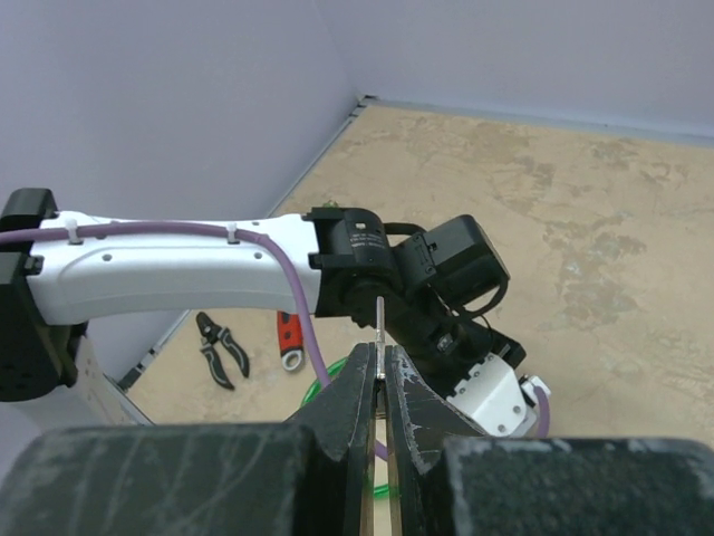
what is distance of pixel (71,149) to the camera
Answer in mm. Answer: About 711 mm
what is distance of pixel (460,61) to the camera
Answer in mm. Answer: About 817 mm
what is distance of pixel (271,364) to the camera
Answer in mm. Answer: About 706 mm
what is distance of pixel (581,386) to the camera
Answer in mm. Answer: About 509 mm
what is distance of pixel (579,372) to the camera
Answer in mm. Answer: About 518 mm
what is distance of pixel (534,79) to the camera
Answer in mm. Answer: About 751 mm
